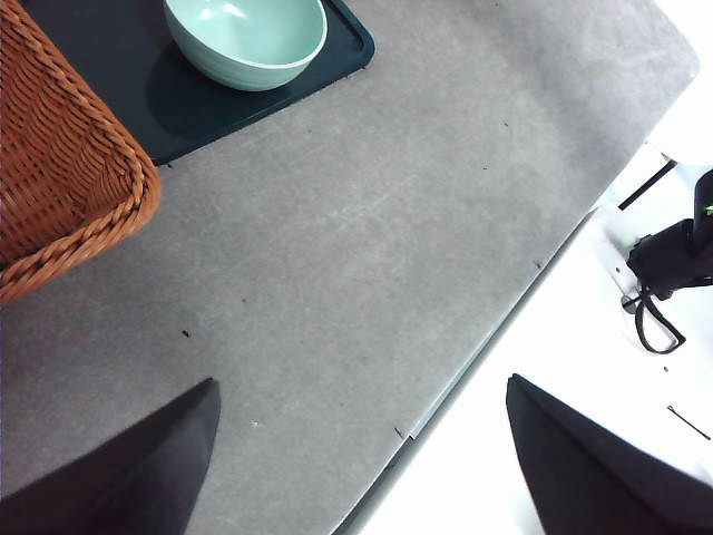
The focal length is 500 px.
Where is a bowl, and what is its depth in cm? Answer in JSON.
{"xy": [244, 39], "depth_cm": 42.5}
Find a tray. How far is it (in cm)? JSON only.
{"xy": [135, 90], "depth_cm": 36.5}
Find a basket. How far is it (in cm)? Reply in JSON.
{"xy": [68, 177], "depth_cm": 30.8}
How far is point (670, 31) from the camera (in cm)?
80.0
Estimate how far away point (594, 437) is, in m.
0.09
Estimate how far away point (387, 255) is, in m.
0.41
